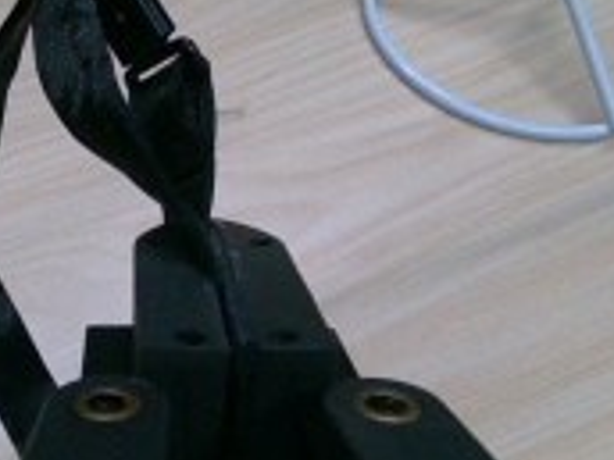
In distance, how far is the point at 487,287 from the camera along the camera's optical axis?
0.925ft

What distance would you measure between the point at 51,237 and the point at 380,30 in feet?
0.53

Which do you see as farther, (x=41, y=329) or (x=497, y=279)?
(x=497, y=279)

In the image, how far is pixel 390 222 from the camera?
290 mm

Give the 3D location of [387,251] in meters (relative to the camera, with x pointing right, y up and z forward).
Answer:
(0.026, -0.008, 0.283)

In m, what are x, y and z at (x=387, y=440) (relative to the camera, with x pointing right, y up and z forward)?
(0.007, -0.020, 0.074)

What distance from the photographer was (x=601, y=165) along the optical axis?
1.051 ft

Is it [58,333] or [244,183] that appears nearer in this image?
[58,333]

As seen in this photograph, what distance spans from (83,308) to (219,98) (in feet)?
0.34

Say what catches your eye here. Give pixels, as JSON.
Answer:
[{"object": "strap", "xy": [116, 76]}]

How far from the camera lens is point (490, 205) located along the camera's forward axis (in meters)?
0.30

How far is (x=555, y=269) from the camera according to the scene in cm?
29.1

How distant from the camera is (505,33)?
352 mm

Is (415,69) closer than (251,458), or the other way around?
(251,458)

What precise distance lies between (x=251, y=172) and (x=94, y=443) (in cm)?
22.8

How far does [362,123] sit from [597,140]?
0.295 ft

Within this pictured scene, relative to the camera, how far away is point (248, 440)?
0.279 feet

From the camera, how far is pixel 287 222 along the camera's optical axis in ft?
0.93
